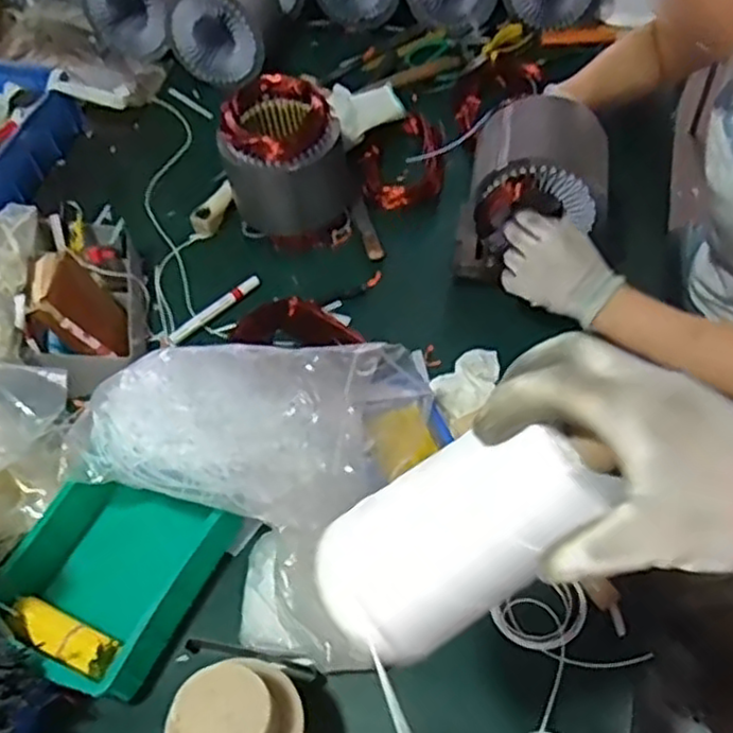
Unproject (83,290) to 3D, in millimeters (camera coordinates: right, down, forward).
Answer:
(-324, -81, 880)

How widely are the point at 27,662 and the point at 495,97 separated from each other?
100.9cm

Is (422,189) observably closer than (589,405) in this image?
No

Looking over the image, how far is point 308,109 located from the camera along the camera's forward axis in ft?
3.306

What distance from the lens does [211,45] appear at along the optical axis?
128.7 centimetres

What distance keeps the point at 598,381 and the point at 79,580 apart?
0.683 meters

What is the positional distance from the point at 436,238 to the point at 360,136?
9.28 inches

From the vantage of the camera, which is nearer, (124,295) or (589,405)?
(589,405)

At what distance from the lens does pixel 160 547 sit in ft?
2.596

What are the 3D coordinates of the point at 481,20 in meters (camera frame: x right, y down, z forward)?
(0.196, -0.569, 1.332)

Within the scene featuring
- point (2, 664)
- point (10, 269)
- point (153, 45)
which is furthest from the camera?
point (153, 45)

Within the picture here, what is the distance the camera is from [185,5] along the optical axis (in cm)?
123.8

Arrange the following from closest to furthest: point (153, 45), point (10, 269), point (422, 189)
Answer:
point (10, 269), point (422, 189), point (153, 45)

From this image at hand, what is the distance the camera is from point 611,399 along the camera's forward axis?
300 millimetres

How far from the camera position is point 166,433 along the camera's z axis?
0.720m

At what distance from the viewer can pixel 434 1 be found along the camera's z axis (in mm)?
1330

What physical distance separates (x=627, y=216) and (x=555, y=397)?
783mm

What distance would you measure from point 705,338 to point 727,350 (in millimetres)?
24

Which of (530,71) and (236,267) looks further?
(530,71)

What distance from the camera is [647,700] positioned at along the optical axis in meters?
1.103

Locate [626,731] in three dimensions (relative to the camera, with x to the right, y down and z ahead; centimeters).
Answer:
(25.3, 35.5, 66.1)

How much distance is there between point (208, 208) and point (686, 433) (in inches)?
35.19

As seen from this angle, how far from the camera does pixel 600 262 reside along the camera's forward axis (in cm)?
82.5
